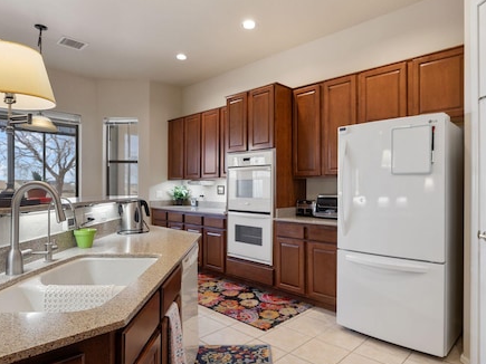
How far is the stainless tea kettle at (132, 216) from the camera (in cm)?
234.8
